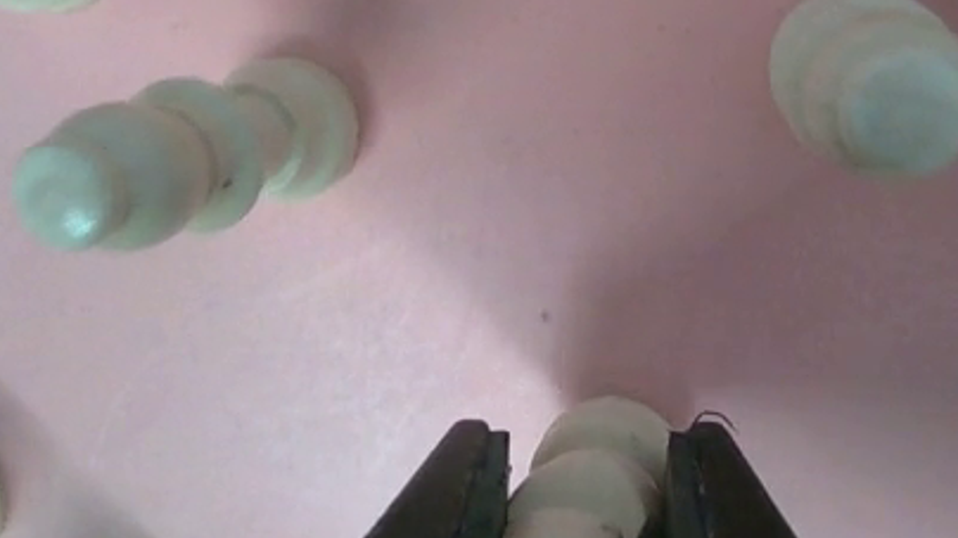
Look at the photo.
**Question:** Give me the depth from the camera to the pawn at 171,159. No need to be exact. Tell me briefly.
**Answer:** About 8 cm from the camera.

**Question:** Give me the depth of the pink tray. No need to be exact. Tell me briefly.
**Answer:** About 11 cm from the camera.

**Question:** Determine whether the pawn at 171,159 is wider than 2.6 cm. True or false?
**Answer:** False

